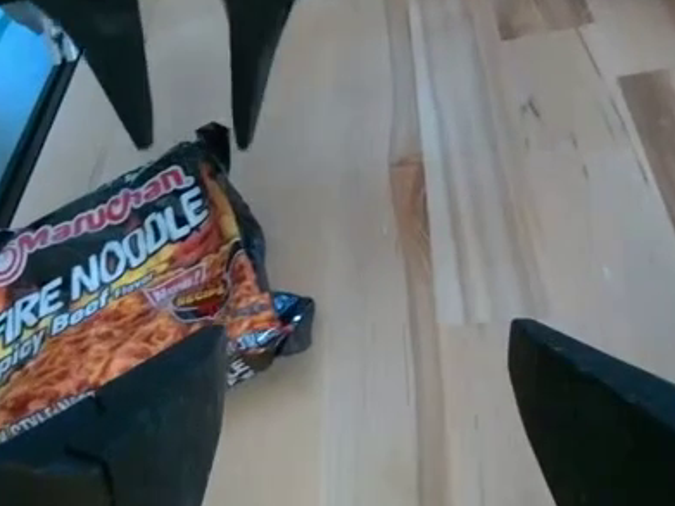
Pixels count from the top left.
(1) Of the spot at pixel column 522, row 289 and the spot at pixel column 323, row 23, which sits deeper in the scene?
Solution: the spot at pixel column 323, row 23
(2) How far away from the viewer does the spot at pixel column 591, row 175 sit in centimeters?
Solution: 22.9 centimeters
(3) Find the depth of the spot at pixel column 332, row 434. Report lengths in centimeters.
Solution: 19.8 centimeters
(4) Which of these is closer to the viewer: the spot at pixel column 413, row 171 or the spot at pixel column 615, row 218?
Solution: the spot at pixel column 615, row 218
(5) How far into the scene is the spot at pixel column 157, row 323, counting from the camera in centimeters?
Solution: 20.5 centimeters
